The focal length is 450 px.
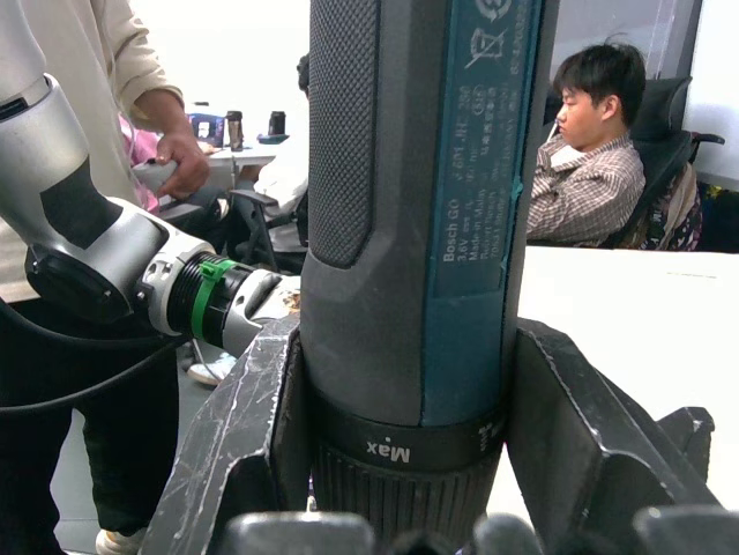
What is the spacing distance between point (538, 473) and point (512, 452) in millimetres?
11

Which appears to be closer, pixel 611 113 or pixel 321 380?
pixel 321 380

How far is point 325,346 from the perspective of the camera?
2.84 inches

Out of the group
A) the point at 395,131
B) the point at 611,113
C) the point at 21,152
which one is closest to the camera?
the point at 395,131

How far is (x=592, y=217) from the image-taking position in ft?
3.303

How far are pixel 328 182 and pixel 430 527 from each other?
61 mm

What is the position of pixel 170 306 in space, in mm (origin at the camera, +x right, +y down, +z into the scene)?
(-125, 20, 279)

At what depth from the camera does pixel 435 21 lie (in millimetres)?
55

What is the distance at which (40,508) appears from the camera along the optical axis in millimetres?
729

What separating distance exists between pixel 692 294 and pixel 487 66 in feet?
1.926

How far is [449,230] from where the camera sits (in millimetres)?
62

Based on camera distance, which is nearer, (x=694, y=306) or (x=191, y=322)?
(x=191, y=322)

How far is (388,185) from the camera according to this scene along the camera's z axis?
0.061 metres

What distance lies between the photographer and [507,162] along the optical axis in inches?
2.42

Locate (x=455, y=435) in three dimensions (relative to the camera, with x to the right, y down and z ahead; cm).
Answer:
(1.4, 2.6, 7.3)

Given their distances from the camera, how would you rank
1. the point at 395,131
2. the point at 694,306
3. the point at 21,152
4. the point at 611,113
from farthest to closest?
the point at 611,113 > the point at 694,306 > the point at 21,152 > the point at 395,131

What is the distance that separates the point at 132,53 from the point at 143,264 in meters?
0.611

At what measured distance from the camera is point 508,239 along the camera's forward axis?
0.215 feet

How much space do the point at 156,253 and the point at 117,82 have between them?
606mm

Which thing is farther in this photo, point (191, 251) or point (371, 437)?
point (191, 251)

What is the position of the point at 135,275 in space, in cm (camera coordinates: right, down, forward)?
(-14.9, 0.1, 28.2)

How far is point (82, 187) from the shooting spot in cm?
26.4
